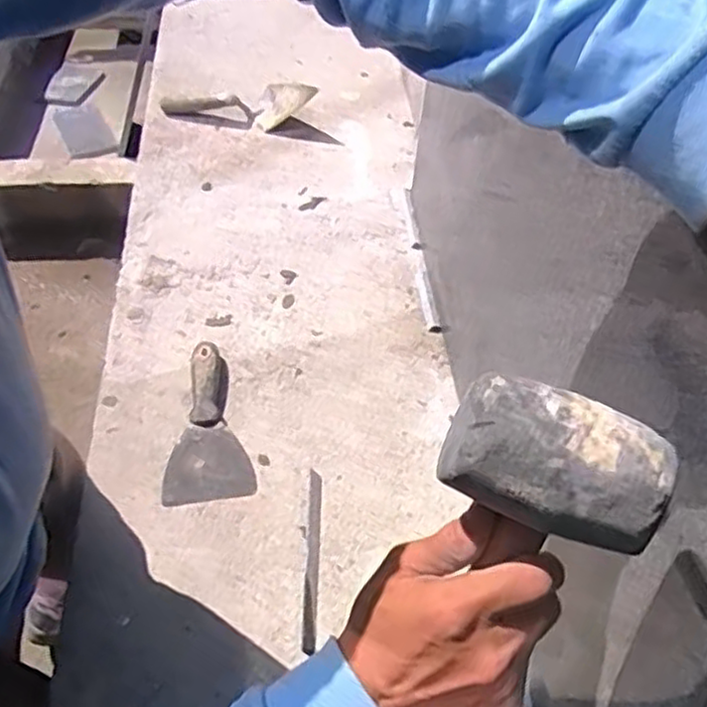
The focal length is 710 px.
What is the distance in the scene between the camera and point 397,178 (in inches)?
44.50

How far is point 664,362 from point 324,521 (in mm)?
445

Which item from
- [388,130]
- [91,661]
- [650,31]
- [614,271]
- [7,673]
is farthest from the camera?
[388,130]

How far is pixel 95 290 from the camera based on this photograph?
6.842 feet

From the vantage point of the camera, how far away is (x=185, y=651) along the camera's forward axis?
25.61 inches

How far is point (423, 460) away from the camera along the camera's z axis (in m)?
0.80

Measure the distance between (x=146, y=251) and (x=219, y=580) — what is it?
510 mm

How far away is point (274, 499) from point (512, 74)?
561 millimetres

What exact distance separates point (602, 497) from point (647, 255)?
0.533 feet

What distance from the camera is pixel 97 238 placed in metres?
2.08

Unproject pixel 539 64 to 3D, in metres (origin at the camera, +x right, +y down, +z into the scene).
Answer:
(0.071, -0.111, 0.272)

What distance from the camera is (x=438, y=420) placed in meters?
0.83

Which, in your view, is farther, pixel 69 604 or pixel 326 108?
pixel 326 108

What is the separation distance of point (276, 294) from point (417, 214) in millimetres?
260

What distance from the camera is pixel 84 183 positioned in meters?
2.06

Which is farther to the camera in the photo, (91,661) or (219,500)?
(219,500)

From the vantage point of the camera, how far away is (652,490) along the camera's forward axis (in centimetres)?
29.3

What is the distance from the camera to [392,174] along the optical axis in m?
1.14

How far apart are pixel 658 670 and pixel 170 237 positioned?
81.0 centimetres

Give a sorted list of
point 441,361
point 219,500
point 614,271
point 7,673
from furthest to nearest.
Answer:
1. point 441,361
2. point 219,500
3. point 7,673
4. point 614,271

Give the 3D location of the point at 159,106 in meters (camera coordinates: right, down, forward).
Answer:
(-0.334, -0.425, 1.220)

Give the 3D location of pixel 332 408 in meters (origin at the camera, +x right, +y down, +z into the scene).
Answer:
(-0.025, 0.065, 0.836)

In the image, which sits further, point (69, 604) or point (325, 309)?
point (325, 309)
